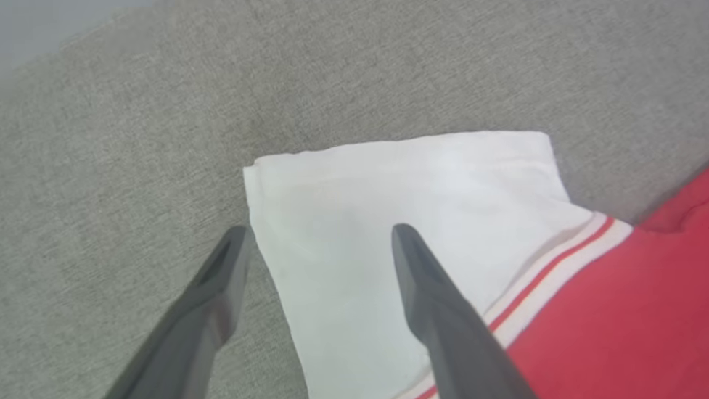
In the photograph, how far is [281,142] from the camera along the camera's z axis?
156mm

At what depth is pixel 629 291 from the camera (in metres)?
0.166

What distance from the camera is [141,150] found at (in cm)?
15.0

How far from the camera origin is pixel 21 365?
13.3 cm

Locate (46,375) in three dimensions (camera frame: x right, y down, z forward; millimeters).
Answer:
(-127, 73, 134)

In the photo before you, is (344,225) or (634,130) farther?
(634,130)

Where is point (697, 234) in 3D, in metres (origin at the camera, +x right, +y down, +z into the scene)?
(0.168, 0.017, 0.174)

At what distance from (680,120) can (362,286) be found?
0.589 ft

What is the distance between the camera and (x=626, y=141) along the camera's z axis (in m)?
0.174

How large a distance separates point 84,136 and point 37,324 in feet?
0.271

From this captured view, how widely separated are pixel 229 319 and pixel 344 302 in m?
0.072

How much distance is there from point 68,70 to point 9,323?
0.113 m

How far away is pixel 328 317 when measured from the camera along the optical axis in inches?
5.86

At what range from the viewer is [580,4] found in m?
0.181

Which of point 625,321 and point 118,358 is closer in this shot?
point 118,358

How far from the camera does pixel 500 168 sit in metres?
0.162

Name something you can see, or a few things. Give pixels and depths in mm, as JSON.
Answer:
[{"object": "white sleeve", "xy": [395, 200], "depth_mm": 156}]
